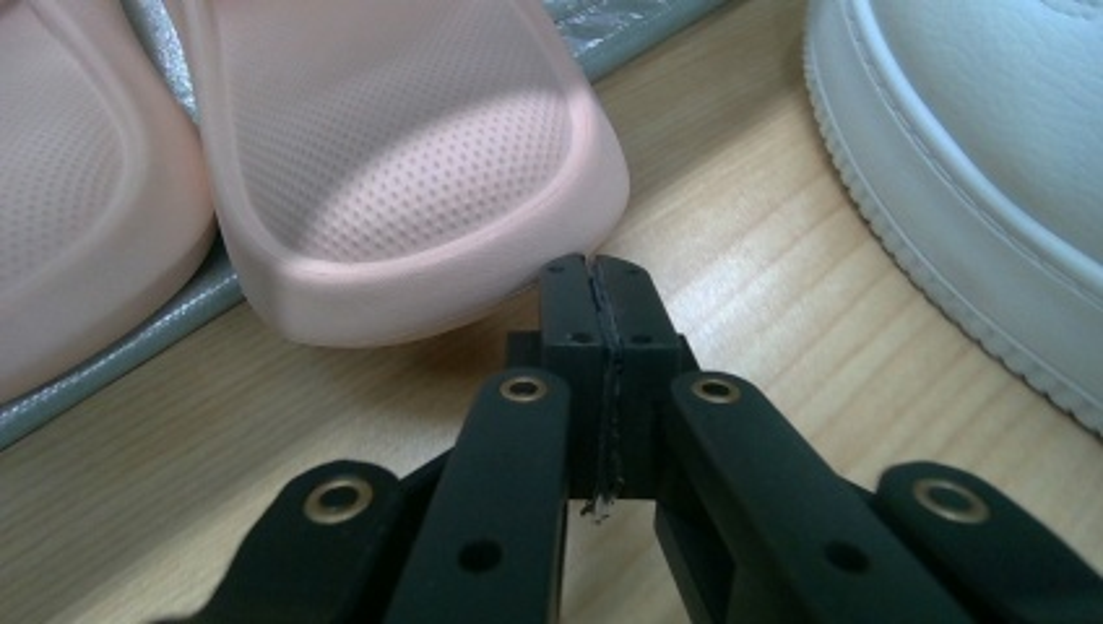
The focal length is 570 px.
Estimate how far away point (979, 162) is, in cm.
11.5
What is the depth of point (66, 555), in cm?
11.5
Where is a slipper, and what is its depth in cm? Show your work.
Position in the image: (414, 162)
Edge pixels: (214, 189), (594, 100)
Size in pixels = sqrt((594 - 214)**2 + (189 - 100)**2) = 390 px
Physical size ~ 7.7 cm
Distance from the camera = focal length * physical size / size in pixels = 570 * 7.7 / 390 = 11.3 cm
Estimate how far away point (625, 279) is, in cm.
9.5
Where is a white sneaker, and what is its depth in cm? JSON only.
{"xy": [956, 84], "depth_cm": 11.6}
